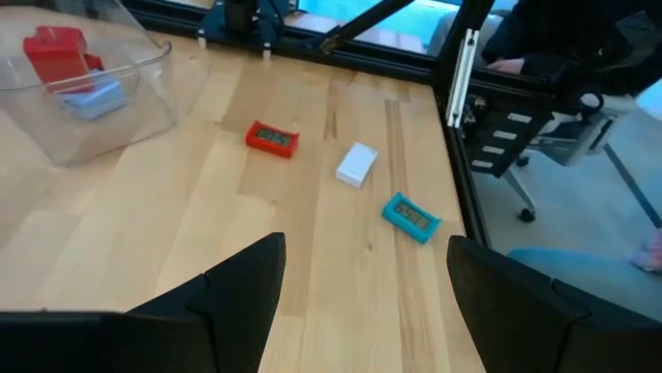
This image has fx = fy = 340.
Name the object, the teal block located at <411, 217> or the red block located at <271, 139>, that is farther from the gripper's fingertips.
The red block.
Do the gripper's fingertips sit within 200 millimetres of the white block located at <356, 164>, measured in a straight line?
Nope.
